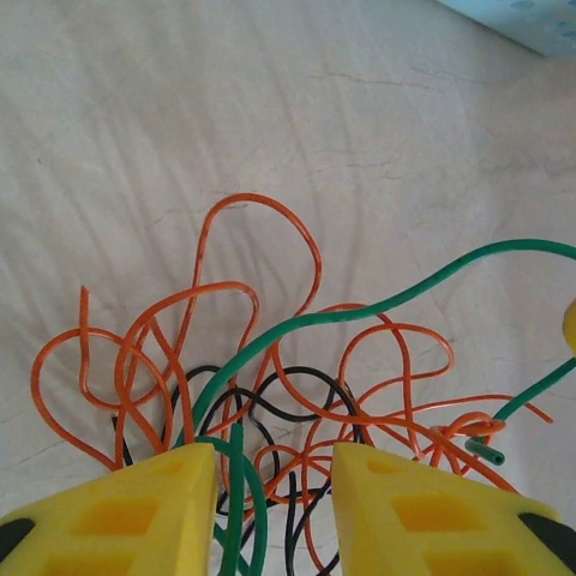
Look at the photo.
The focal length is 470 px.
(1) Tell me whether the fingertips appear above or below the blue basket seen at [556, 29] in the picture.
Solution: below
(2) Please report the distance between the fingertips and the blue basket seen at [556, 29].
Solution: 23 centimeters
